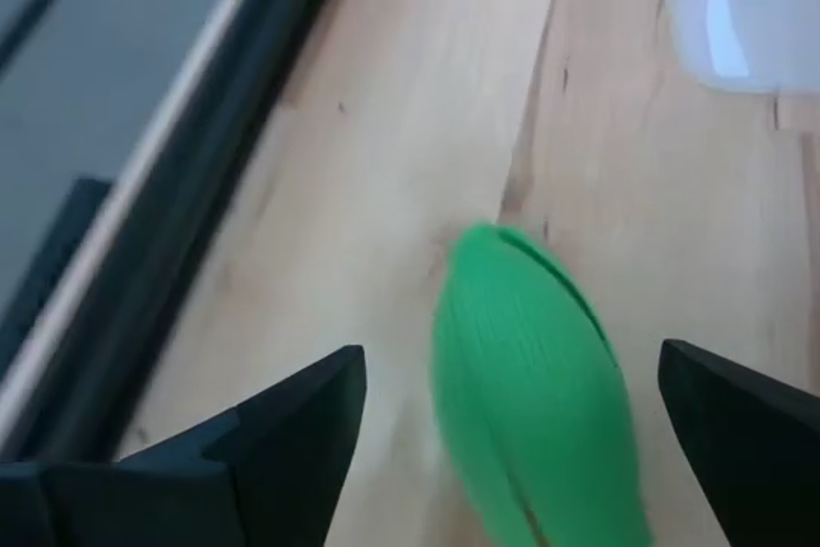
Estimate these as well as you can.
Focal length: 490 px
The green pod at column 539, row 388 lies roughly 0.9 centimeters from the fingertips.
